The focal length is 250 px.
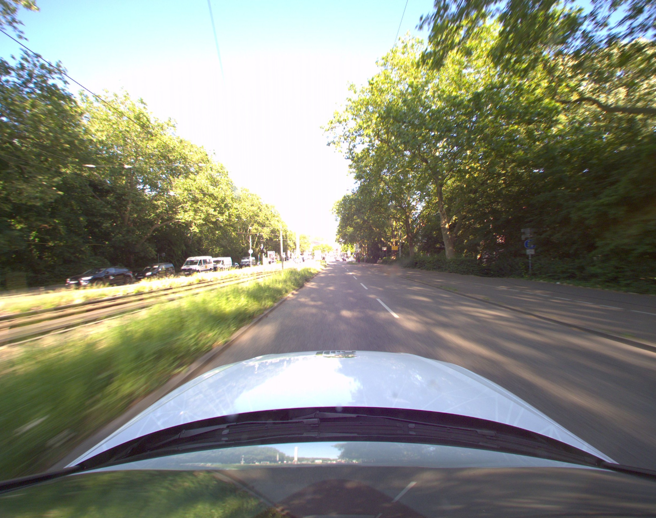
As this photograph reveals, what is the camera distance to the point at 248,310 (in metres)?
5.95

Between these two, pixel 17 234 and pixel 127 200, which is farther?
pixel 127 200

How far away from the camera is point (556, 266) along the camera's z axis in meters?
12.7

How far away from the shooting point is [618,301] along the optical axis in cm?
704

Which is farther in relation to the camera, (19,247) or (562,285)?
(19,247)

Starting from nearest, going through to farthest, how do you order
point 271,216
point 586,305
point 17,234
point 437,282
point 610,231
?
point 586,305 < point 610,231 < point 437,282 < point 17,234 < point 271,216

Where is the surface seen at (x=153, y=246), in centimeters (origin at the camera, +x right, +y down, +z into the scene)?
(-2218, -136, 3037)

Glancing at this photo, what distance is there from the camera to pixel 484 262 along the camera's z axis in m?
23.7

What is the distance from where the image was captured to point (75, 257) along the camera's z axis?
22.6 m

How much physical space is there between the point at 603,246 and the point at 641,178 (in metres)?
2.70

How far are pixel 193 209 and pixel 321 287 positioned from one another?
76.4ft

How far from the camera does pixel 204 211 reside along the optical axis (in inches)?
1200

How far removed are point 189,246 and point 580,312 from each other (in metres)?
47.3

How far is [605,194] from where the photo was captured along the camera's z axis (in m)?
9.24

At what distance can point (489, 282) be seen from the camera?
12778 mm

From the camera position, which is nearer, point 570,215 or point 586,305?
point 586,305

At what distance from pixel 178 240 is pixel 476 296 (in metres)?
40.3

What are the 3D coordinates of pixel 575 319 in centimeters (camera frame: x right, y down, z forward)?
(555, 139, 560)

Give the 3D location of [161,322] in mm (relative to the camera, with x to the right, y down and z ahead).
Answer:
(-3098, 1159, 4452)

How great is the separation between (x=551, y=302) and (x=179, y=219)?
132 feet

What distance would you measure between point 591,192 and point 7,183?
3430cm

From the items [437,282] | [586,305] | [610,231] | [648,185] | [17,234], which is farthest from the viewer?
[17,234]

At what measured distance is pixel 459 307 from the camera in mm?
7644
